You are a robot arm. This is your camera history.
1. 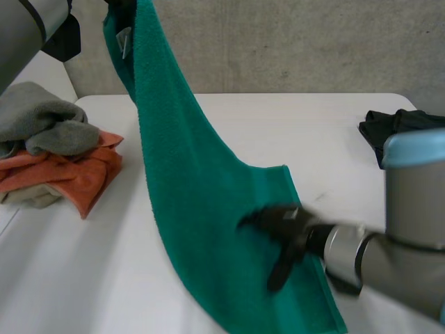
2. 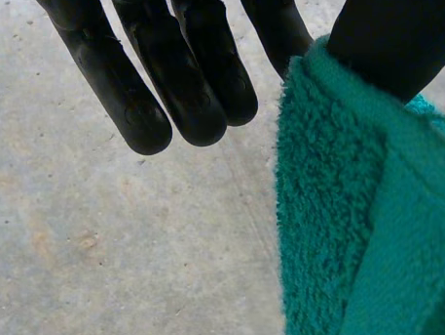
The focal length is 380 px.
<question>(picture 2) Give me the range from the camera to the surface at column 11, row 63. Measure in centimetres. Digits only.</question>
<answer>57.8</answer>
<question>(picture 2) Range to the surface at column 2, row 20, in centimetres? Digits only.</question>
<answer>58.1</answer>
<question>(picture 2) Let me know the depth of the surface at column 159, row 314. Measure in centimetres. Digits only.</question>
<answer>58.5</answer>
